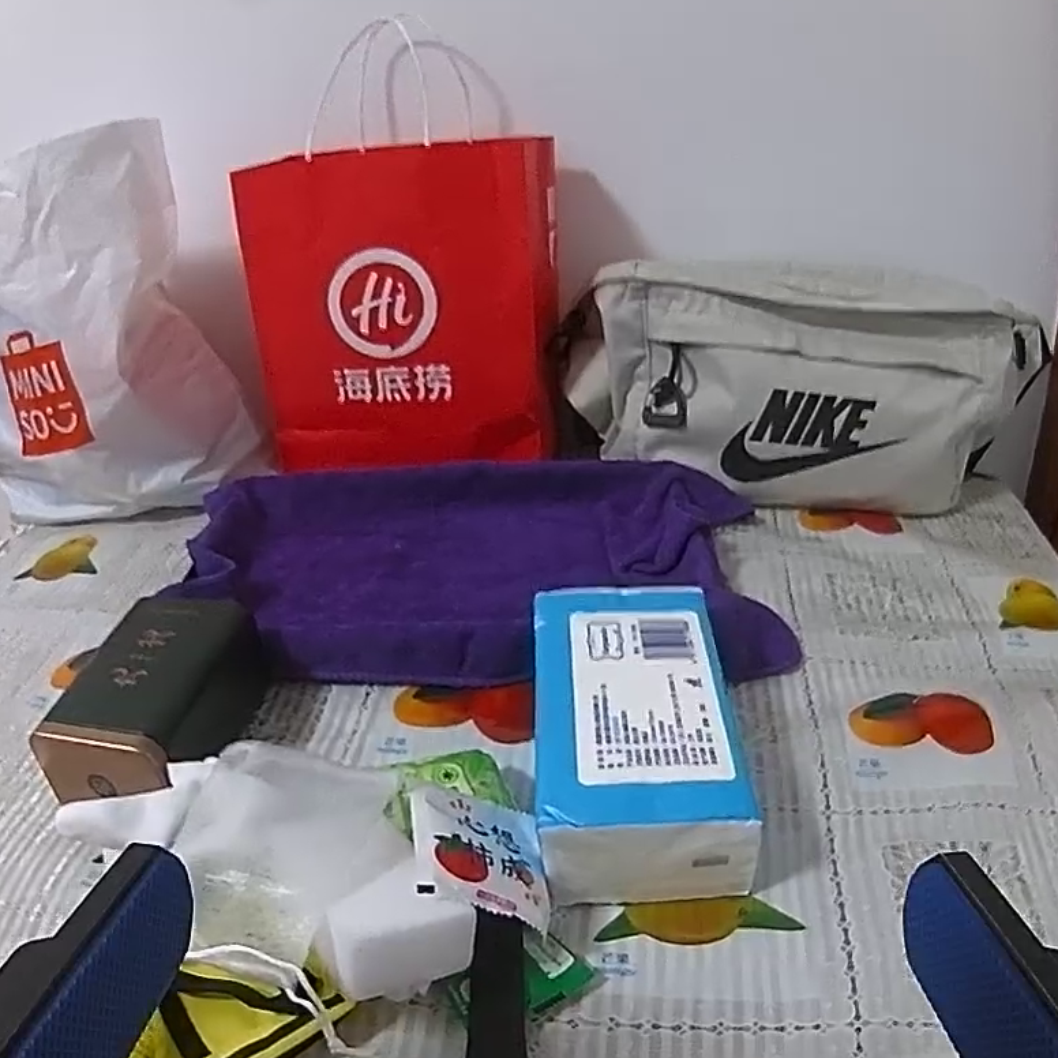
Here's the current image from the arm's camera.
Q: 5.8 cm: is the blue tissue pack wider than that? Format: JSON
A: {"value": true}
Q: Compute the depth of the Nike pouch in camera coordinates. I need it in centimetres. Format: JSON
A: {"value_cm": 57.8}
